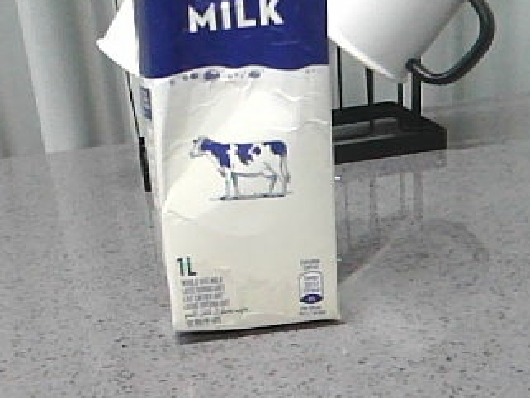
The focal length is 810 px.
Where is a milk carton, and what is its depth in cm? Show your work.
Pixel: (228, 5)
Edges: (147, 134), (329, 127)
Size in pixels = √((329 - 147)² + (134 - 127)²) = 182 px
Real size ≈ 7.2 cm
Distance from the camera = focal length · real size / size in pixels = 810 · 7.2 / 182 = 32.0 cm
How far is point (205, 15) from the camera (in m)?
0.307
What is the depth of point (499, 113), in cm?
69.9
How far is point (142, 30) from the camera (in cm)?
31.6
